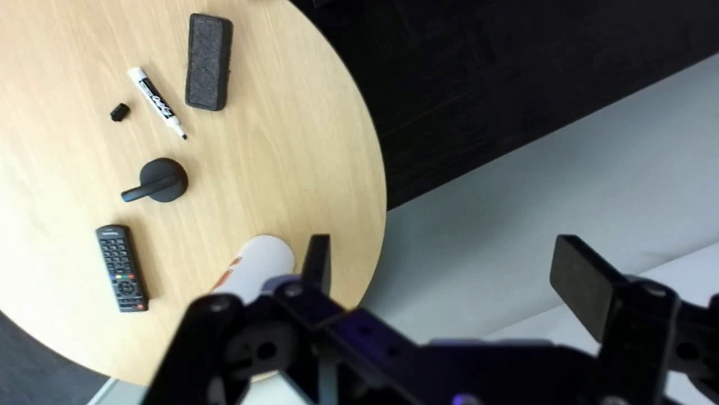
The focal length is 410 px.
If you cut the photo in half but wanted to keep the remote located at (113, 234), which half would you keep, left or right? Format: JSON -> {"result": "left"}
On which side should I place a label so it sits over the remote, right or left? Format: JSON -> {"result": "left"}
